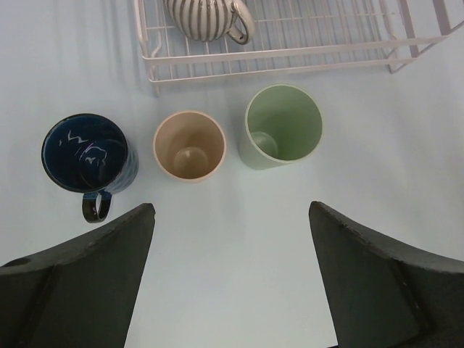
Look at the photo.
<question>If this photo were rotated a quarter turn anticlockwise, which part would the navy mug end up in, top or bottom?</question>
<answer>bottom</answer>
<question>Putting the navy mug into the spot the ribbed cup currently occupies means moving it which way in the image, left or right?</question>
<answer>right</answer>
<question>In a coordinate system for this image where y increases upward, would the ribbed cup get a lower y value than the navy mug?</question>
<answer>no</answer>
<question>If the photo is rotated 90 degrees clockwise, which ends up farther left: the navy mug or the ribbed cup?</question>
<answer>the navy mug</answer>
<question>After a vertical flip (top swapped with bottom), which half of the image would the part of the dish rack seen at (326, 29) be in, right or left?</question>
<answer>right</answer>
